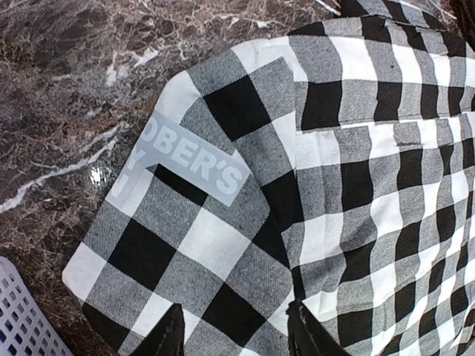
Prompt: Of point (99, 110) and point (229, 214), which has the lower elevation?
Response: point (99, 110)

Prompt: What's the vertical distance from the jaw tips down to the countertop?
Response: approx. 9.1 cm

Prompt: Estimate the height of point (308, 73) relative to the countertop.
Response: approx. 1.8 cm

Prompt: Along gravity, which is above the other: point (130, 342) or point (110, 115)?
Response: point (130, 342)

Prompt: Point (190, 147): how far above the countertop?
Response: approx. 2.1 cm

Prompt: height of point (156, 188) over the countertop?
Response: approx. 1.9 cm

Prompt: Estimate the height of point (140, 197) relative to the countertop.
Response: approx. 1.7 cm

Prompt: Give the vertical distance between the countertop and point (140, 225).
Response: approx. 1.9 cm

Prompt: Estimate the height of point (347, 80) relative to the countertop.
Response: approx. 1.8 cm

